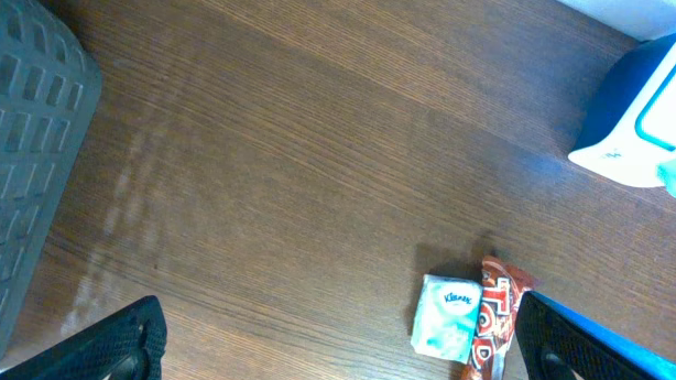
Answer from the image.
Query: Would you say pixel [653, 283] sits under 200 mm away from the camera?
Result: nope
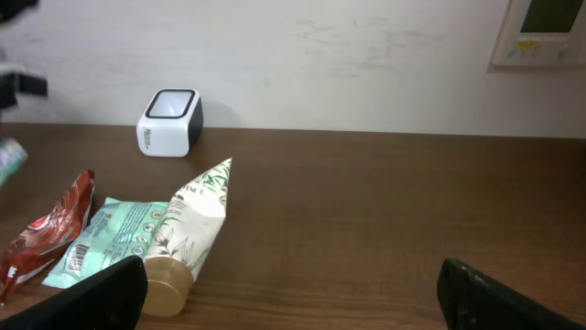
Query: Would you say pixel [253, 171] sits under 300 mm away from the camera?
Result: nope
